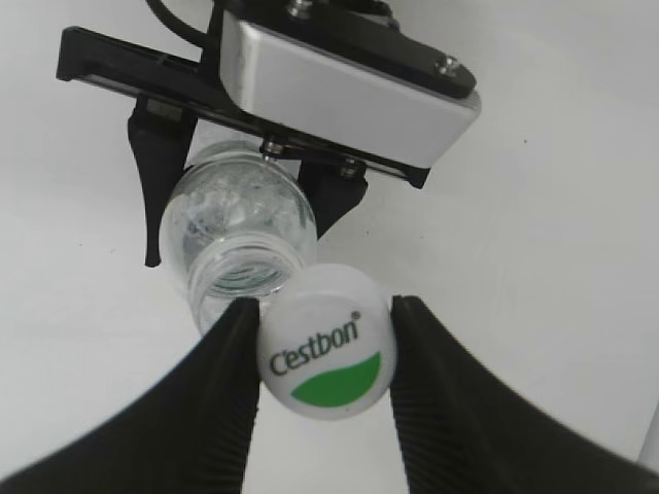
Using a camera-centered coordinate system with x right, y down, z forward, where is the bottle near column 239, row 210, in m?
[-0.030, -0.006, 0.165]
